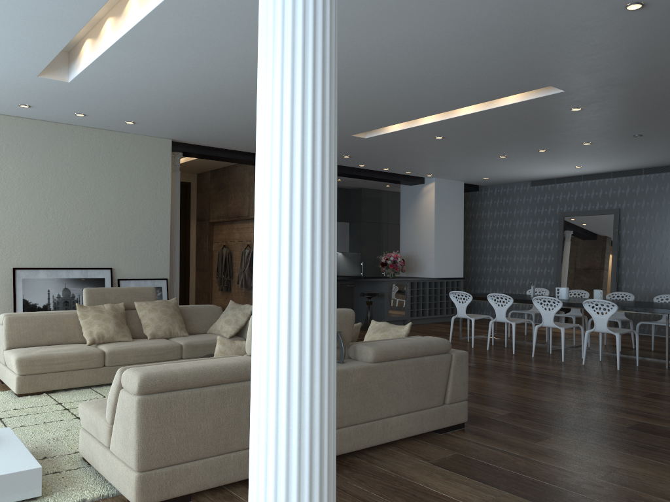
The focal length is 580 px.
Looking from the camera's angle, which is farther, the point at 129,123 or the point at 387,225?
the point at 387,225

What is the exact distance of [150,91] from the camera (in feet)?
19.6

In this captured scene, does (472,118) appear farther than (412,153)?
No

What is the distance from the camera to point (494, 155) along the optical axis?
9406 mm

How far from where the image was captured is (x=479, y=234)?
1324cm

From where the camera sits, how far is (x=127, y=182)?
26.1 feet

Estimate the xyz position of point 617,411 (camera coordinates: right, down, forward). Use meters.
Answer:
(2.42, 1.38, 4.98)

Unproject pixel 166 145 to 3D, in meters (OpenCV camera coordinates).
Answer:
(-2.41, -1.51, 8.31)

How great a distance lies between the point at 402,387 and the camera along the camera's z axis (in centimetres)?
399

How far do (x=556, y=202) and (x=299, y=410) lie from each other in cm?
1165

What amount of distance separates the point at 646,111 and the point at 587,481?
4785 mm

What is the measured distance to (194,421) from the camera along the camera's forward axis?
3.03m

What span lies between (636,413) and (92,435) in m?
4.27

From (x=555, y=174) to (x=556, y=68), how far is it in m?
6.56

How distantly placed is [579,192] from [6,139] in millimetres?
9795

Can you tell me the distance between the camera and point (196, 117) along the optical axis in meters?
7.07

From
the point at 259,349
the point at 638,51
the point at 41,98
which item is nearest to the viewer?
the point at 259,349

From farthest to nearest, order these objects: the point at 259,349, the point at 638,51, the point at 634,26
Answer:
1. the point at 638,51
2. the point at 634,26
3. the point at 259,349

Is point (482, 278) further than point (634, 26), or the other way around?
point (482, 278)

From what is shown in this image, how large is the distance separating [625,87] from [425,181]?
6504 millimetres

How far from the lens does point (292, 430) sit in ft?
3.64

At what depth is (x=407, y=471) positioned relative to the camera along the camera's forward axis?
3.50 meters

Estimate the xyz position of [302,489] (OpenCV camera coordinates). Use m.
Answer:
(-0.06, 0.46, 1.11)
